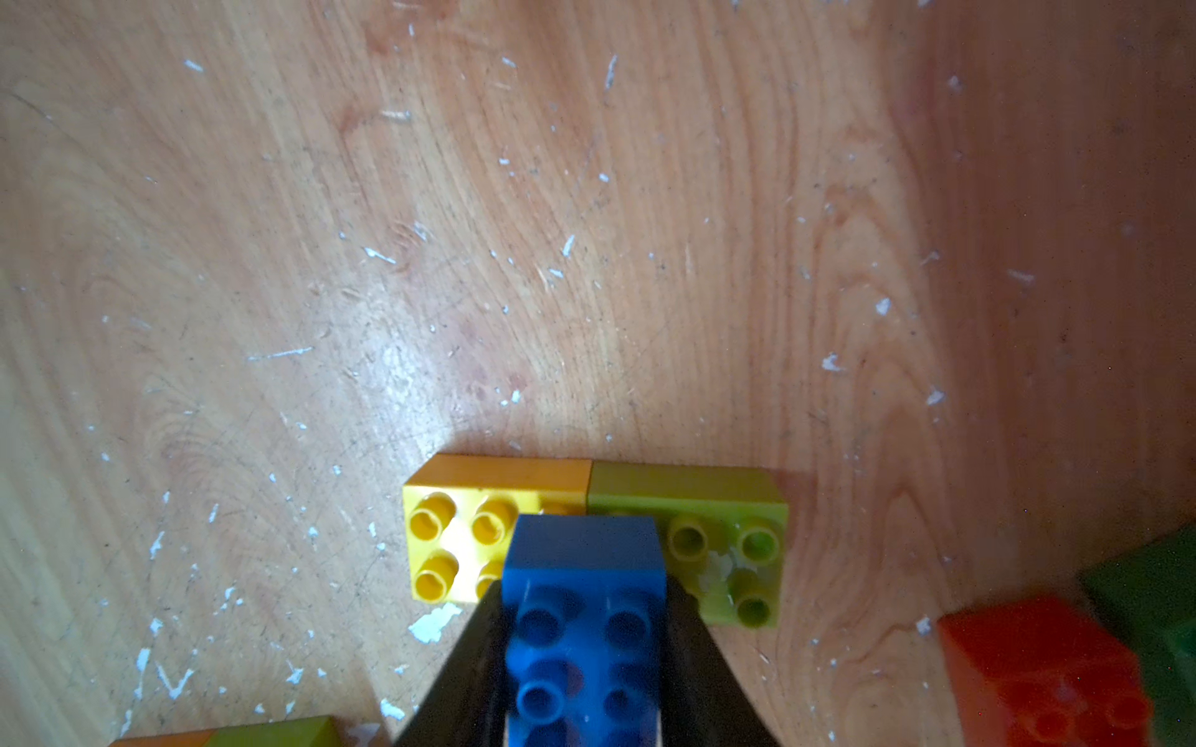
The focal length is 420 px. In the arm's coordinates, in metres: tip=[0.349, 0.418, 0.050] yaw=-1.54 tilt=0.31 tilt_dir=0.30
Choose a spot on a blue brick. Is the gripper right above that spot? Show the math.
Blue brick: pixel (583, 571)
Spot straight below the gripper: (589, 605)
Error right in the image ~ 0.000 m
Error up in the image ~ 0.018 m
Image right, in the arm's axes = (cos(yaw), sin(yaw)) = (cos(-1.54), sin(-1.54)) = (0.031, -1.000)
Image up, in the arm's axes = (-sin(yaw), cos(yaw)) = (1.000, 0.031)
Move = error right * image right + error up * image up = 0.000 * (0.031, -1.000) + 0.018 * (1.000, 0.031) = (0.018, 0.001) m
Goal = tip + move = (0.349, 0.418) + (0.018, 0.001) = (0.367, 0.419) m
Length of the move = sqrt(0.018**2 + 0.001**2) = 0.018 m
Lined up (within 0.02 m)? 0.018 < 0.02, so yes
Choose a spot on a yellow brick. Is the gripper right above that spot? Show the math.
Yellow brick: pixel (467, 496)
Spot straight below the gripper: (589, 605)
Error right in the image ~ -0.034 m
Error up in the image ~ 0.016 m
Image right, in the arm's axes = (cos(yaw), sin(yaw)) = (cos(-1.54), sin(-1.54)) = (0.031, -1.000)
Image up, in the arm's axes = (-sin(yaw), cos(yaw)) = (1.000, 0.031)
Move = error right * image right + error up * image up = -0.034 * (0.031, -1.000) + 0.016 * (1.000, 0.031) = (0.015, 0.034) m
Goal = tip + move = (0.349, 0.418) + (0.015, 0.034) = (0.364, 0.452) m
Length of the move = sqrt(0.015**2 + 0.034**2) = 0.037 m
Lined up (within 0.02 m)? 0.037 >= 0.02, so no
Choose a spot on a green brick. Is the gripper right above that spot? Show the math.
Green brick: pixel (720, 509)
Spot straight below the gripper: (589, 605)
Error right in the image ~ 0.030 m
Error up in the image ~ 0.015 m
Image right, in the arm's axes = (cos(yaw), sin(yaw)) = (cos(-1.54), sin(-1.54)) = (0.031, -1.000)
Image up, in the arm's axes = (-sin(yaw), cos(yaw)) = (1.000, 0.031)
Move = error right * image right + error up * image up = 0.030 * (0.031, -1.000) + 0.015 * (1.000, 0.031) = (0.016, -0.030) m
Goal = tip + move = (0.349, 0.418) + (0.016, -0.030) = (0.365, 0.388) m
Length of the move = sqrt(0.016**2 + (-0.030)**2) = 0.034 m
Lined up (within 0.02 m)? 0.034 >= 0.02, so no
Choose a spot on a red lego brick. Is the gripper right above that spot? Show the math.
Red lego brick: pixel (1044, 678)
Spot straight below the gripper: (589, 605)
Error right in the image ~ 0.108 m
Error up in the image ~ -0.019 m
Image right, in the arm's axes = (cos(yaw), sin(yaw)) = (cos(-1.54), sin(-1.54)) = (0.031, -1.000)
Image up, in the arm's axes = (-sin(yaw), cos(yaw)) = (1.000, 0.031)
Move = error right * image right + error up * image up = 0.108 * (0.031, -1.000) + (-0.019) * (1.000, 0.031) = (-0.016, -0.109) m
Goal = tip + move = (0.349, 0.418) + (-0.016, -0.109) = (0.333, 0.309) m
Length of the move = sqrt((-0.016)**2 + (-0.109)**2) = 0.110 m
Lined up (within 0.02 m)? 0.110 >= 0.02, so no
